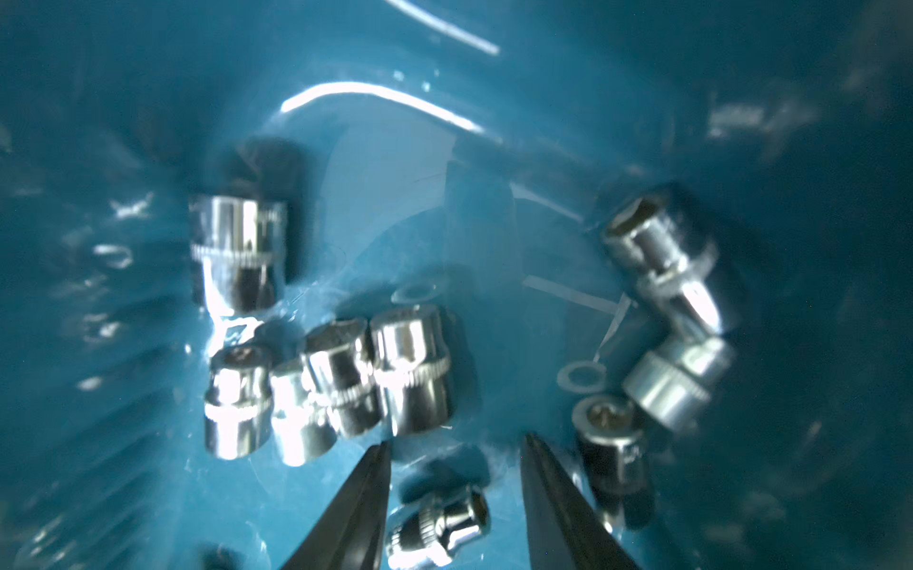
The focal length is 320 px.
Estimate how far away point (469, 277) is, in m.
0.086
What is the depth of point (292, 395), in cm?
8.5
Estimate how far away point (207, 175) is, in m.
0.073
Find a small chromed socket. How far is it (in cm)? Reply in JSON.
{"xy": [441, 523], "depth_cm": 8.9}
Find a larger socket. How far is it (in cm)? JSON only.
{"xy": [236, 252], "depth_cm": 7.1}
